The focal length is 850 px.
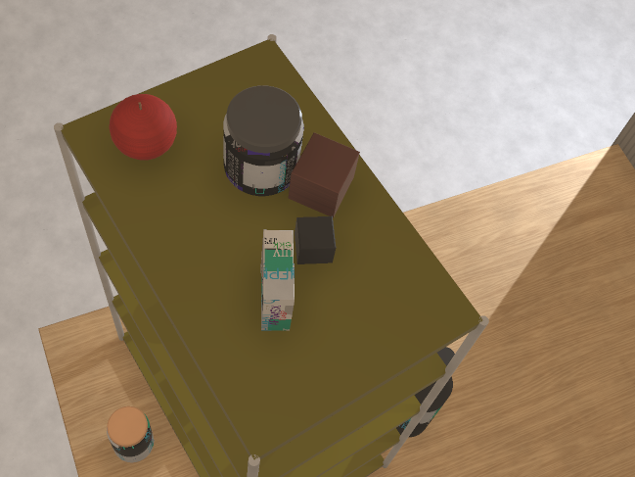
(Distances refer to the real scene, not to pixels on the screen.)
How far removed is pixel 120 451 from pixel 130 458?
46mm

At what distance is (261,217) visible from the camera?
0.916 meters

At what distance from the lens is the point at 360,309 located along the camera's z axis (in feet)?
2.876

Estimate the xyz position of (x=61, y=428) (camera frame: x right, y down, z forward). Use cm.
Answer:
(-61.6, 45.6, 206.4)

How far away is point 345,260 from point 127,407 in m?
0.603

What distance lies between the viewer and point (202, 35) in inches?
104.93

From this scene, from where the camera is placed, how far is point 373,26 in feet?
9.014

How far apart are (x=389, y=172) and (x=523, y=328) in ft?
3.229

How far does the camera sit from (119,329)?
4.809 feet

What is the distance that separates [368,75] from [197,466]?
1.567m

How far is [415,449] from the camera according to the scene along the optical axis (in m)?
1.468

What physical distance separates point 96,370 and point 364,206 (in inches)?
29.39

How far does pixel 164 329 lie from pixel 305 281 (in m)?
0.221

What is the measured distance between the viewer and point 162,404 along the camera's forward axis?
1450 millimetres

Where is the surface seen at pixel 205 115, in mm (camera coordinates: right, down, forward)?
(-127, -141, 971)

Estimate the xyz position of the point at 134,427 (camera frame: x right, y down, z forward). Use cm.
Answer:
(-28.4, 29.3, 133.2)

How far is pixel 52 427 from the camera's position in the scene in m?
2.063

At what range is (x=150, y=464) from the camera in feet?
4.647
